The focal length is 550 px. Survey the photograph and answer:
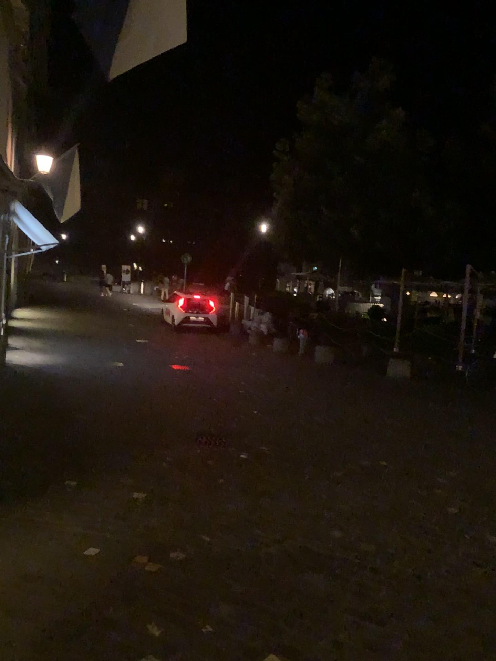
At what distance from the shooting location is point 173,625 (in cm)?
262

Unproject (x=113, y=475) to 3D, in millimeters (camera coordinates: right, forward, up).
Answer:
(-1129, 4664, -1286)

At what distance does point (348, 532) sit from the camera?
152 inches

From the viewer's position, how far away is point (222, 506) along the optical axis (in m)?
4.18

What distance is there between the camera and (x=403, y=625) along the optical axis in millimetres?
2791

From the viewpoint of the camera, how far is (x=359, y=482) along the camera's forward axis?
4895 mm

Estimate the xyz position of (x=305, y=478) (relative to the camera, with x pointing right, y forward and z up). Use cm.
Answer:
(52, 496, -139)

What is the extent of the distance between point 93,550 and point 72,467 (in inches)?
60.0

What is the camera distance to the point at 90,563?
3.16m

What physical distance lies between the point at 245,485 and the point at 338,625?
2.00m

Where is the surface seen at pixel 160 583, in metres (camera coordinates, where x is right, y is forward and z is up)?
(-0.47, 2.99, -1.41)

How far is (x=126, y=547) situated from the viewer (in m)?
3.39

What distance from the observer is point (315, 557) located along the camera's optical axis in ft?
11.3

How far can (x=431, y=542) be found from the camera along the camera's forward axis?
379 cm
